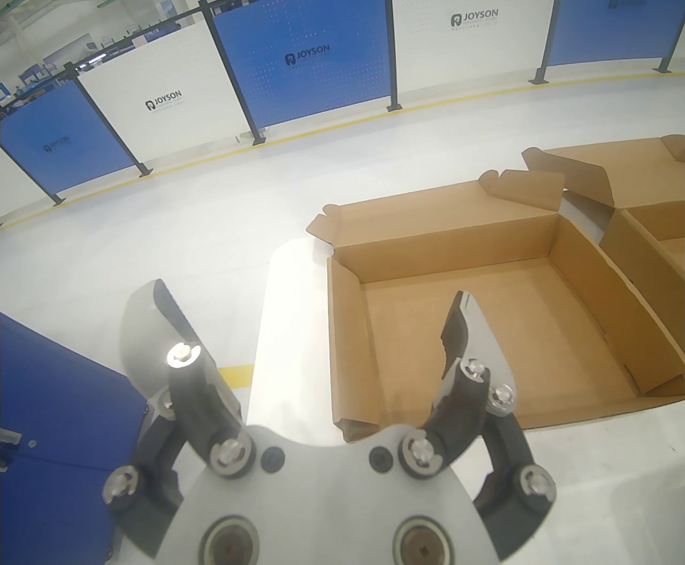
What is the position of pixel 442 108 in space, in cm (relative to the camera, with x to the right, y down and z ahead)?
(107.5, -169.4, 243.4)

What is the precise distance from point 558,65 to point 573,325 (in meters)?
3.585

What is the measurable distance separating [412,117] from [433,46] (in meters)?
0.648

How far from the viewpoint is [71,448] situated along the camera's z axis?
2.469ft

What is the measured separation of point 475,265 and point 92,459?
1.305m

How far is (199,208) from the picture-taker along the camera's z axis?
2.230 m

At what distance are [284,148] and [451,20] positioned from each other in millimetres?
1892

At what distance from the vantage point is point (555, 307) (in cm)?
31.3

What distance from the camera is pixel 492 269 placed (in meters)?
0.371

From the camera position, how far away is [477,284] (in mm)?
360

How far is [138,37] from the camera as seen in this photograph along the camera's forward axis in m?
2.097

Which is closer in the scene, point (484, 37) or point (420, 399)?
point (420, 399)

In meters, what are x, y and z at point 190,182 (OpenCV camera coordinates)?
(-1.490, -1.040, 2.634)

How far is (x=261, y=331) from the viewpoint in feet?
1.253

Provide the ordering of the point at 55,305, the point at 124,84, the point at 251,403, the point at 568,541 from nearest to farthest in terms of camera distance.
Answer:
the point at 568,541 < the point at 251,403 < the point at 55,305 < the point at 124,84

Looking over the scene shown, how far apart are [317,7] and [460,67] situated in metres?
1.451

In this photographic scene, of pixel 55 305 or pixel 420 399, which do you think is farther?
pixel 55 305

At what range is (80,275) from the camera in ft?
6.574

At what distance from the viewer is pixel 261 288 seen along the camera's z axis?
1.478 m

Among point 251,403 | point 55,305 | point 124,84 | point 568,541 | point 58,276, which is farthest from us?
point 124,84

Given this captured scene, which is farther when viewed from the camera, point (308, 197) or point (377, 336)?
point (308, 197)

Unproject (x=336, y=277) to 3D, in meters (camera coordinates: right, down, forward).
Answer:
(0.005, -0.005, 0.338)

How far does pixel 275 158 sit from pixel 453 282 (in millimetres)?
2600
